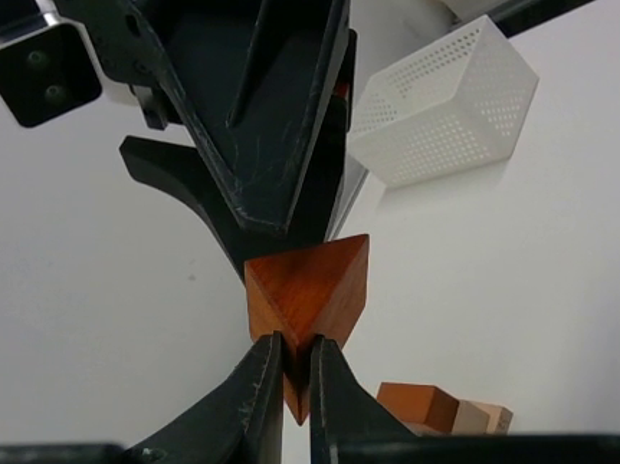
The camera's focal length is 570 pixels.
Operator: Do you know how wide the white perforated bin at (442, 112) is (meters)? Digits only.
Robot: 0.224
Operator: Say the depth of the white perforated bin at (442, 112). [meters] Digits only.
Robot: 0.581
